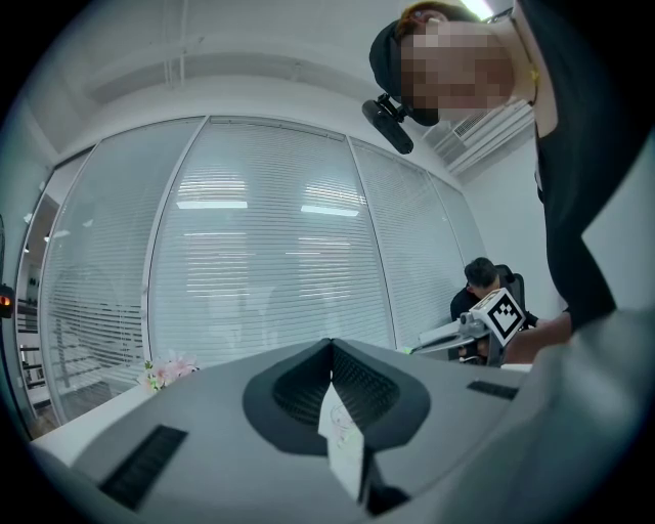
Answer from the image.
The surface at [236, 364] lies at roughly 2.6 inches from the camera.
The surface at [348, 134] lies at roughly 41.8 inches from the camera.
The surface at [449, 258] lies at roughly 44.2 inches from the camera.
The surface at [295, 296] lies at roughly 24.6 inches from the camera.
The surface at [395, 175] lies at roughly 45.5 inches from the camera.
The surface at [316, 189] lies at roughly 32.2 inches from the camera.
